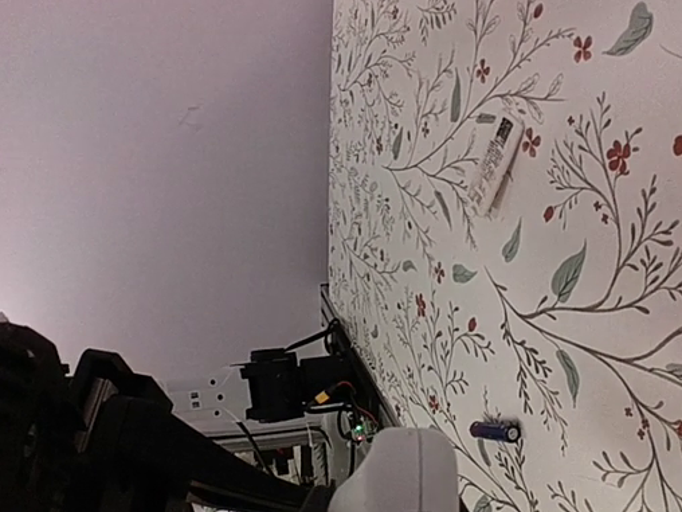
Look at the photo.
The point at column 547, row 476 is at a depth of 19 centimeters.
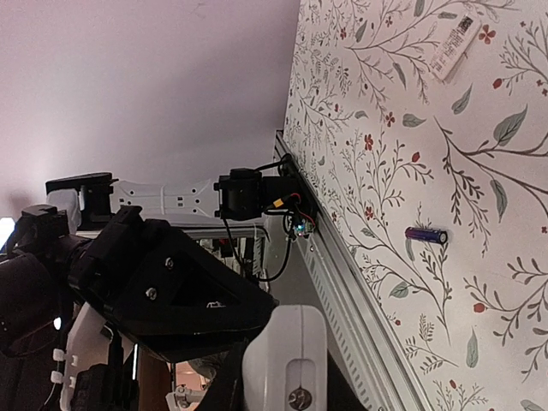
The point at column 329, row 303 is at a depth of 41 centimeters.
